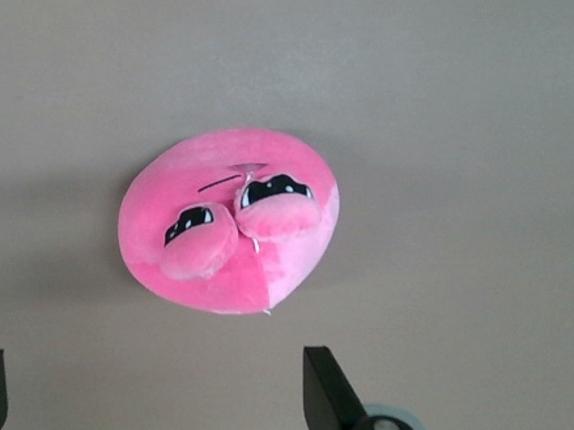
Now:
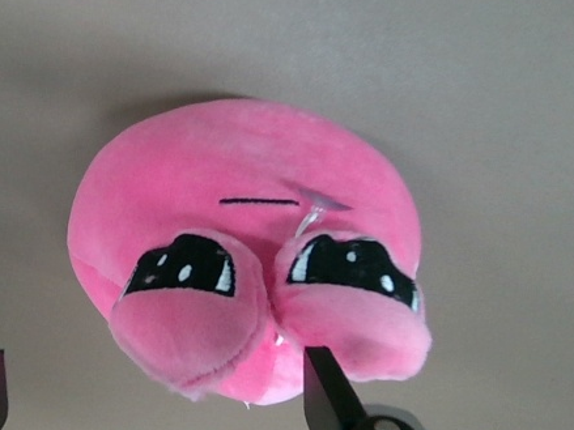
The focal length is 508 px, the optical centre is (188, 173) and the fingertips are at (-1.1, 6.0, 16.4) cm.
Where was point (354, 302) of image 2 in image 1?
[273, 201]
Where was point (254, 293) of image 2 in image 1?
[224, 218]
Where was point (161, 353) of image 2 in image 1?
[188, 260]
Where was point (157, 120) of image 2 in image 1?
[149, 167]
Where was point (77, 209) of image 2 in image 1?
[122, 234]
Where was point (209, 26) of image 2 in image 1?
[160, 103]
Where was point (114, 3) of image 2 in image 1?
[97, 112]
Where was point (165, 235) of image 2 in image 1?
[174, 218]
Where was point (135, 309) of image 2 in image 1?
[170, 250]
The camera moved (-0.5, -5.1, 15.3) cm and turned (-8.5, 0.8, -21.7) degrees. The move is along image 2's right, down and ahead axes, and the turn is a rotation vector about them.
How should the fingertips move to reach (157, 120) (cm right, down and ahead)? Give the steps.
Match in image 1: (149, 167)
Lens distortion: small
Corrected for the turn = (149, 167) rotated by (8.5, -0.8, 21.7) degrees = (161, 77)
Parallax in y = 77 - 120 = -43 px
Pixels from centre = 77 - 173 = -96 px
Depth = (focal length * move down - pixels from centre * move ahead) / parallax = (508 * (-5.1) - (-96) * 15.3) / (-43) = (-2590.8 - (-1468.8)) / (-43) = -1122 / (-43) = 26.1 cm
Right of the camera = (x - centre x) * depth / focal length = (157 - 188) * 26.1 / 508 = -1.6 cm
Down from the camera = (y - centre y) * depth / focal length = (120 - 173) * 26.1 / 508 = -2.7 cm
From the fingertips = (right, down, depth) - fingertips = (-1.6, -2.7, 26.1) - (-1.1, 6.0, 16.4) = (-0.5, -8.7, 9.7) cm
Would closing now pinch that exact spot? no
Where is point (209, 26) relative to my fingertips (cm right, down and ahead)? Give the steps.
Match in image 1: (160, 103)
Lens distortion: small, but there's too little parallax to triangulate reliably
Estimated depth: about 30.1 cm
Right of the camera = (x - centre x) * depth / focal length = (209 - 188) * 30.1 / 508 = 1.2 cm
Down from the camera = (y - centre y) * depth / focal length = (26 - 173) * 30.1 / 508 = -8.7 cm
From the fingertips = (right, down, depth) - fingertips = (1.2, -8.7, 30.1) - (-1.1, 6.0, 16.4) = (2.3, -14.7, 13.7) cm
Would closing now pinch that exact spot? no
